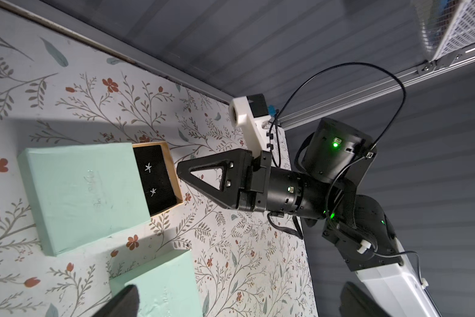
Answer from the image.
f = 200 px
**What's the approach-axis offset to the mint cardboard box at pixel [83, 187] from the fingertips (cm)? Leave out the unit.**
11

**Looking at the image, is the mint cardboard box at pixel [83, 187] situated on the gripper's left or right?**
left

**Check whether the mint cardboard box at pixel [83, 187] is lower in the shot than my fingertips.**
no

